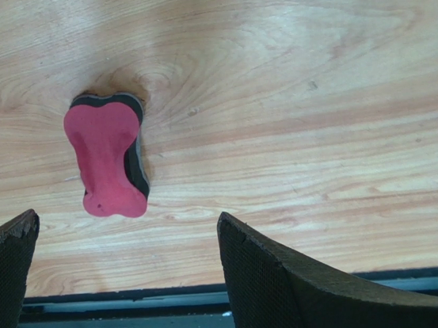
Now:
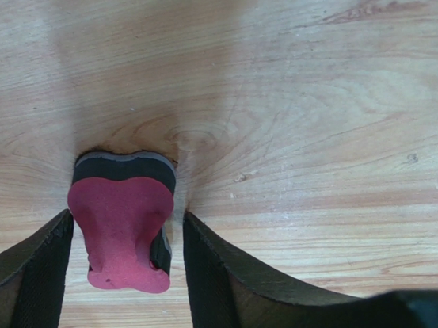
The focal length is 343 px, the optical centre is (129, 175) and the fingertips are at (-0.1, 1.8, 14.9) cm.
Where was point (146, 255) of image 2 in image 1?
[125, 175]
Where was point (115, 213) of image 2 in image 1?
[99, 137]
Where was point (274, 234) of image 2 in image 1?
[228, 164]
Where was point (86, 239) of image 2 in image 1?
[80, 163]
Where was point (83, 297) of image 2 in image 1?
[84, 244]
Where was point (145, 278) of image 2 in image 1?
[127, 201]
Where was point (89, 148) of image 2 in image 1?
[80, 93]
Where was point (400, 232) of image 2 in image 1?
[325, 155]
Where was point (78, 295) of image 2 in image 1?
[81, 242]
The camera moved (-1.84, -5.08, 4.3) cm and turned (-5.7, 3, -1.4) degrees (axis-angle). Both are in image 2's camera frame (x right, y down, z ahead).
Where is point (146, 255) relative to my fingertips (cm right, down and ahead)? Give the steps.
Same point in image 1: (125, 175)
Lens distortion: small
With the camera's turn undone = (125, 175) rotated by (5.7, -3, 1.4) degrees = (107, 140)
Shift in y = 140 - 255 = -115 px
Pixels from centre = 140 - 175 = -35 px
Depth = (focal length × move down - pixels from centre × move ahead) / shift = (343 × (-5.08) - (-35) × 4.3) / (-115) = (-1742.44 - (-150.5)) / (-115) = -1591.94 / (-115) = 13.8 cm
Right of the camera = (x - centre x) × depth / focal length = (146 - 129) × 13.8 / 343 = 0.7 cm
Down from the camera = (y - centre y) × depth / focal length = (255 - 175) × 13.8 / 343 = 3.2 cm
From the fingertips = (right, down, depth) - fingertips = (0.7, 3.2, 13.8) - (-0.1, 1.8, 14.9) = (0.8, 1.4, -1.1) cm
Between the fingers? yes
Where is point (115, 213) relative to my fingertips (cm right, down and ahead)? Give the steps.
Same point in image 1: (99, 137)
Lens distortion: small
With the camera's turn undone = (99, 137) rotated by (5.7, -3, 1.4) degrees = (82, 101)
Shift in y = 101 - 213 = -112 px
Pixels from centre = 101 - 175 = -74 px
Depth = (focal length × move down - pixels from centre × move ahead) / shift = (343 × (-5.08) - (-74) × 4.3) / (-112) = (-1742.44 - (-318.2)) / (-112) = -1424.24 / (-112) = 12.7 cm
Right of the camera = (x - centre x) × depth / focal length = (115 - 129) × 12.7 / 343 = -0.5 cm
Down from the camera = (y - centre y) × depth / focal length = (213 - 175) × 12.7 / 343 = 1.4 cm
From the fingertips = (right, down, depth) - fingertips = (-0.5, 1.4, 12.7) - (-0.1, 1.8, 14.9) = (-0.4, -0.4, -2.2) cm
Between the fingers? no
